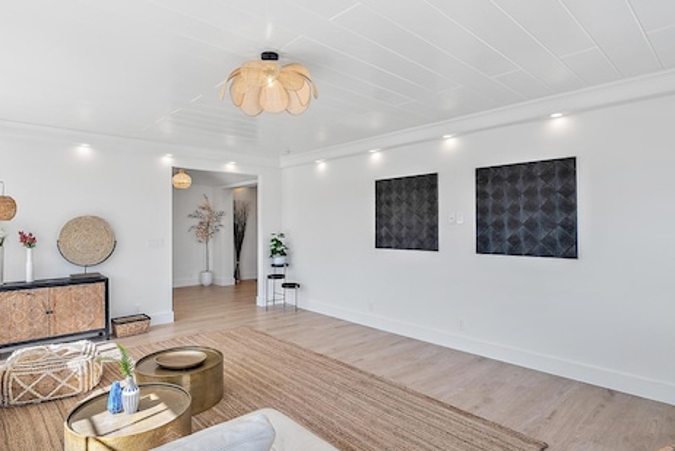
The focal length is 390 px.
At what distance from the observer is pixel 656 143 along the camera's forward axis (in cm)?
358

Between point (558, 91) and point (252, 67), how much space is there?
2926 mm

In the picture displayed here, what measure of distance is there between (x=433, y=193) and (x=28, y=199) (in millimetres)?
5107

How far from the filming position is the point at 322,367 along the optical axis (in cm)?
397

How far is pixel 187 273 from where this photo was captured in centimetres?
929

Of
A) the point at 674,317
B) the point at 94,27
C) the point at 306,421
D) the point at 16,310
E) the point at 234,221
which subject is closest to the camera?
the point at 94,27

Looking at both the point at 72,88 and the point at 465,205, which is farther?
the point at 465,205

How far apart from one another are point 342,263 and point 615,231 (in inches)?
140

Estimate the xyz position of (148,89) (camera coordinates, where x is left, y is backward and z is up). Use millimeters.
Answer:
(1734, -3413, 1235)

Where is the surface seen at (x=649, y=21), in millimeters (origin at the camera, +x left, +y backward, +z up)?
(-1888, -2557, 1247)

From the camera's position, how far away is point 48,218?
469cm

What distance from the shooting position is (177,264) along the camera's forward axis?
9117mm

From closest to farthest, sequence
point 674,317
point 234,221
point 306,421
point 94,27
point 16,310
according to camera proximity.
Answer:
point 94,27
point 306,421
point 674,317
point 16,310
point 234,221

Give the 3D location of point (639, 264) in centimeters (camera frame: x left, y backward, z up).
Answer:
(-264, -364, -35)

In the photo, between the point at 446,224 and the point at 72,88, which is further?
the point at 446,224

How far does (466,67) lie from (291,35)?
1.47m

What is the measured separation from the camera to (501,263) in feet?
14.7

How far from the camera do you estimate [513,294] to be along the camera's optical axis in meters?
4.38

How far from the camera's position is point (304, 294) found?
6885 millimetres

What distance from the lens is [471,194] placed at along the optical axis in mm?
4748

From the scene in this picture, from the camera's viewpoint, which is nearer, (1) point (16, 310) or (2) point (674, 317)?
(2) point (674, 317)

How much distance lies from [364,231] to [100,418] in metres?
4.35

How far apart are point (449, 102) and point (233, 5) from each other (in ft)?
8.50
